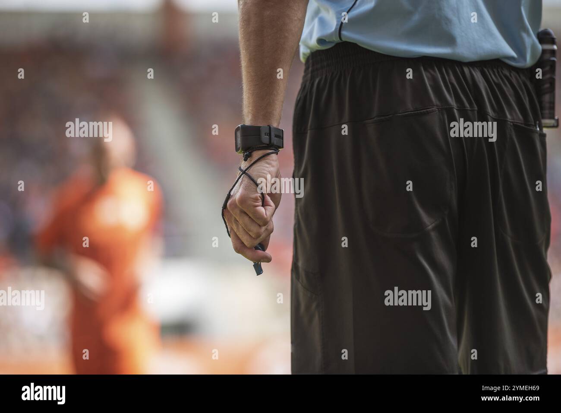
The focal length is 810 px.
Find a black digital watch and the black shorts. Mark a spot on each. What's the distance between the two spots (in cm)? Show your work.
Black digital watch: at (258, 137), depth ≈ 130.8 cm
Black shorts: at (419, 218), depth ≈ 123.7 cm
Difference across the image ≈ 28.0 cm
Depth difference = 130.8 − 123.7 = 7.1 cm
Total distance = √(difference across the image² + depth difference²) = √(28.0² + 7.1²) = 28.9 cm
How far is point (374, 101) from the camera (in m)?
1.277
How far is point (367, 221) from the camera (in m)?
1.263
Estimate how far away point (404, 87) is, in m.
1.262
